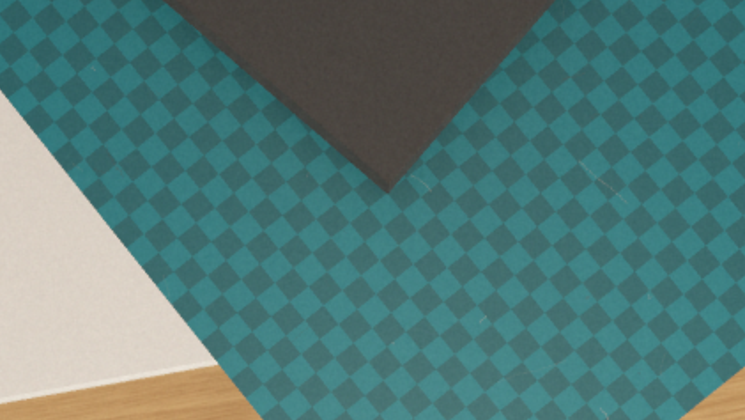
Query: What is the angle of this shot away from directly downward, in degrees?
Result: 6
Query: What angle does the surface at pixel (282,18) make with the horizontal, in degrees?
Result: 0
